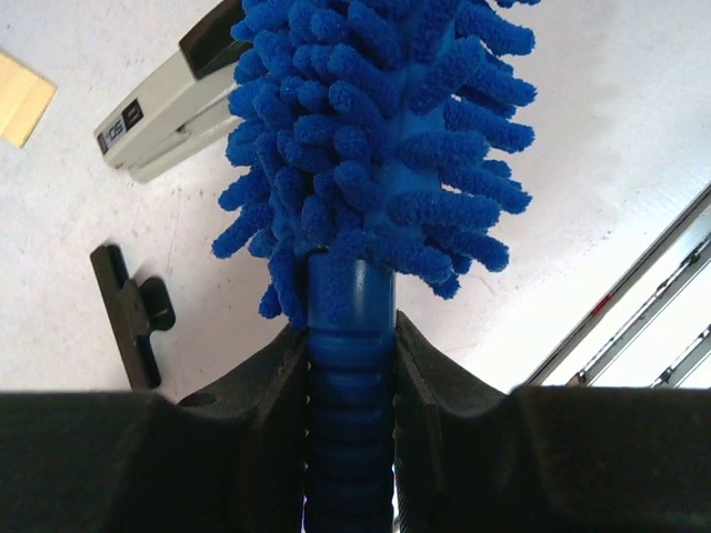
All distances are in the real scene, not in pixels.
The vector from the spot at x=192, y=247 to the spot at x=323, y=31 has a length of 8.2 inches.
The distance from the camera to the spot at x=268, y=399 is 2.9 inches.
The camera sees the spot at x=192, y=247 at a depth of 11.0 inches.
The camera sees the spot at x=323, y=31 at a depth of 4.0 inches.
